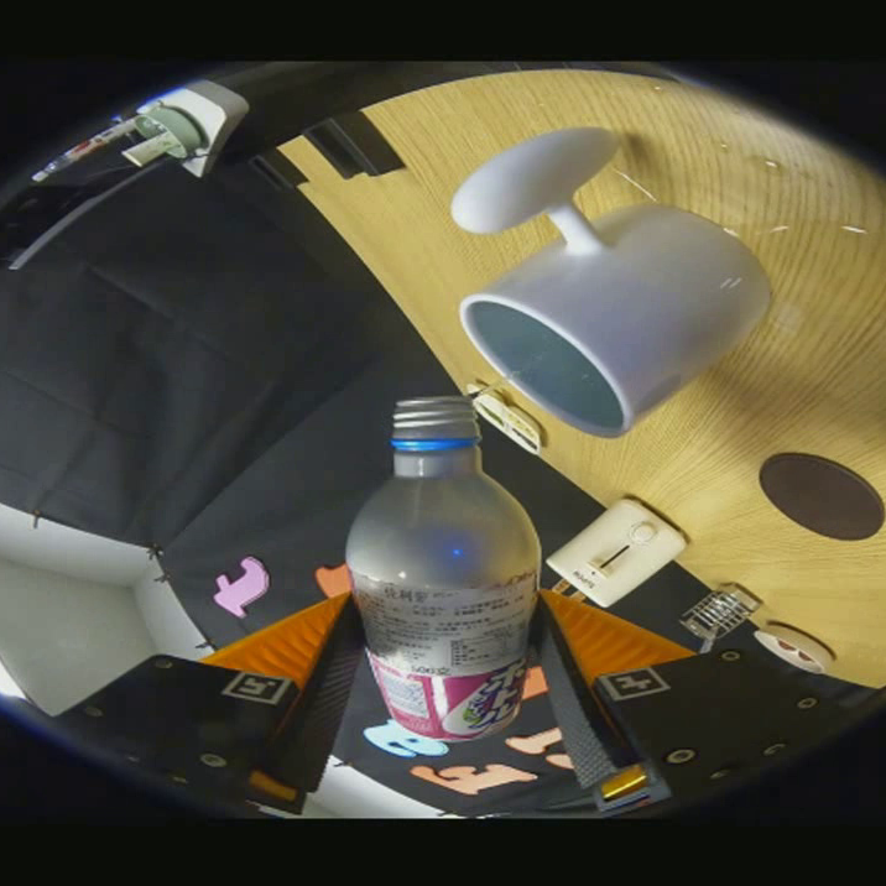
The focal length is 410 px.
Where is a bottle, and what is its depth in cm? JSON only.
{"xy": [442, 541], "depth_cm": 10.5}
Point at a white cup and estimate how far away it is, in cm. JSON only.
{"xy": [602, 324], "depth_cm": 9.0}
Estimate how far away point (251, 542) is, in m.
1.016
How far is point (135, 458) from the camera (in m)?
0.725
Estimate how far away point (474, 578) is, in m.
0.103
